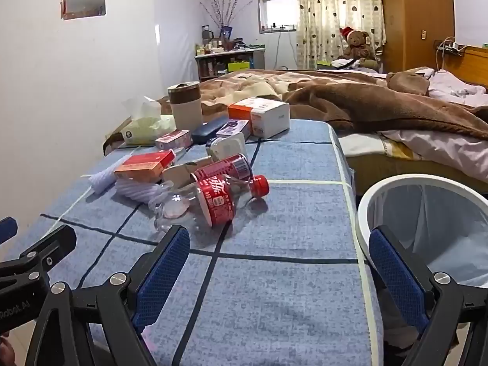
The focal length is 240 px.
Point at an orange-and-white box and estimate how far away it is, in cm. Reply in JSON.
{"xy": [268, 117], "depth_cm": 51.7}
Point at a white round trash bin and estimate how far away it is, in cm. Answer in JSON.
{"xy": [435, 215], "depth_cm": 34.3}
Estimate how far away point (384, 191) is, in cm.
33.5
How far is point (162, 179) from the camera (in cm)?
34.5
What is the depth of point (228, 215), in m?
0.280
